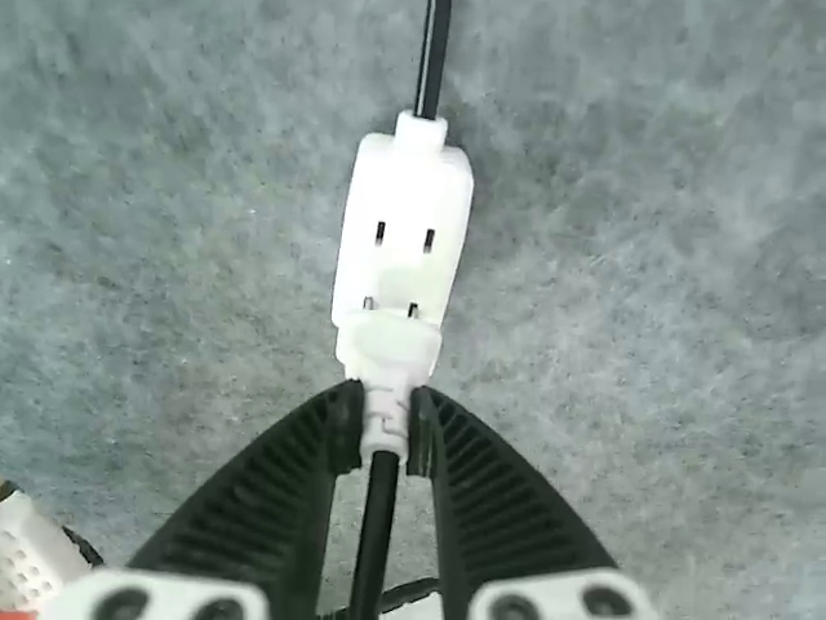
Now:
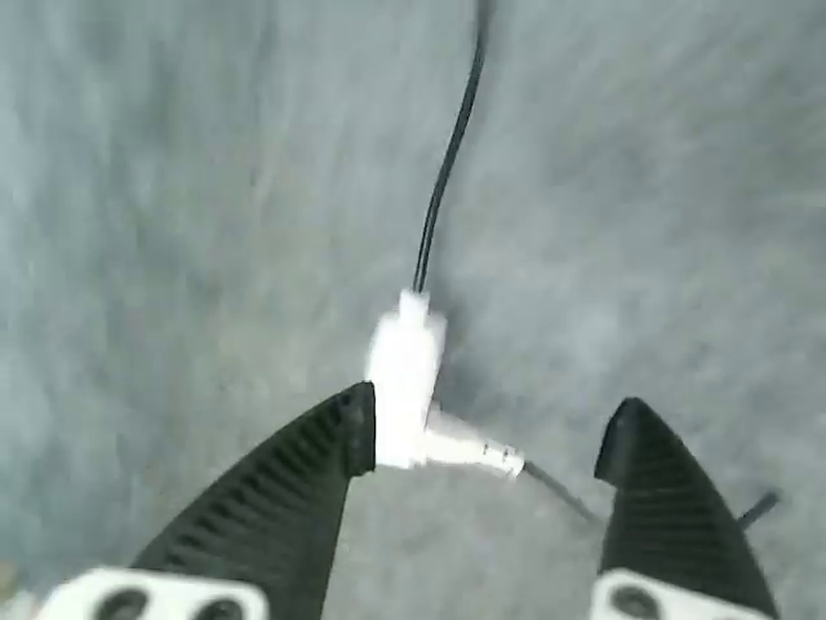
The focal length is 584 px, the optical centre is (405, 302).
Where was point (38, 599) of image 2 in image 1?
[36, 514]
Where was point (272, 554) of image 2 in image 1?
on the gripper
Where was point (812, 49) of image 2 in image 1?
out of view
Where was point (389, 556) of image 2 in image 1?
hidden
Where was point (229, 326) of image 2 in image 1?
[227, 198]
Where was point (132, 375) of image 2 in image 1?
[102, 265]
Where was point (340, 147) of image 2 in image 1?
out of view
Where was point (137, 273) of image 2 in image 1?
[83, 122]
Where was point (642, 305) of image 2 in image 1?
[817, 157]
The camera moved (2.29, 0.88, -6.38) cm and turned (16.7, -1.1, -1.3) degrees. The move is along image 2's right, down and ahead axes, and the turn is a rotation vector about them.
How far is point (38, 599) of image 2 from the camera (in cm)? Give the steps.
In image 1: (36, 514)
Lens distortion: small
With the camera's turn undone = (36, 514) rotated by (-16.7, 1.1, 1.3) degrees = (-16, 721)
Disparity in y = 721 − 599 = 122 px
Pixels from centre = 721 − 302 = 419 px
Depth = (focal length × move down − pixels from centre × move ahead) / disparity = (584 × 0.88 − 419 × (-6.38)) / 122 = (513.92 − (-2673.22)) / 122 = 3187.14 / 122 = 26.1 cm
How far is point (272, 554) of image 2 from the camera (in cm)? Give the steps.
In image 1: it moves with the camera, so can't triangulate
Estimated depth ≈ 8.4 cm
